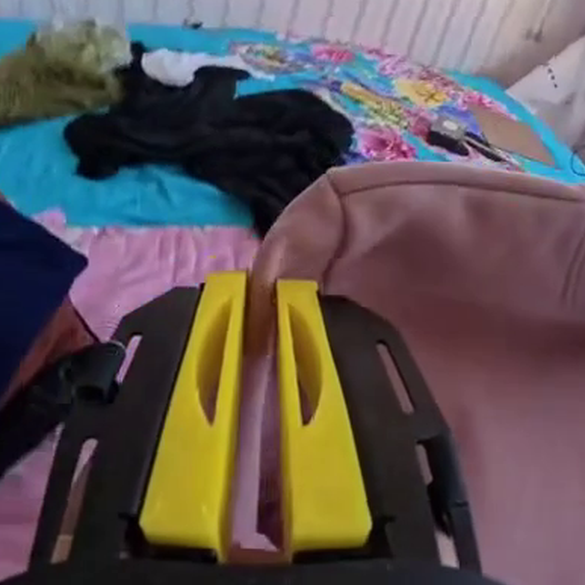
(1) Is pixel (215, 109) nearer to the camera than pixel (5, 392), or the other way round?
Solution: Pixel (5, 392)
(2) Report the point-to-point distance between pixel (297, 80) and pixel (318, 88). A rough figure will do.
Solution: 7 cm
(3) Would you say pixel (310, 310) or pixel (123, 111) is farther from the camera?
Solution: Pixel (123, 111)
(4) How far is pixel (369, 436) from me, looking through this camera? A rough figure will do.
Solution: 8 cm
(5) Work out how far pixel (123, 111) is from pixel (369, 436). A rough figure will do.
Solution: 83 cm
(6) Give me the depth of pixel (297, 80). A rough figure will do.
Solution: 110 cm
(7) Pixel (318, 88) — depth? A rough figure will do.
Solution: 109 cm
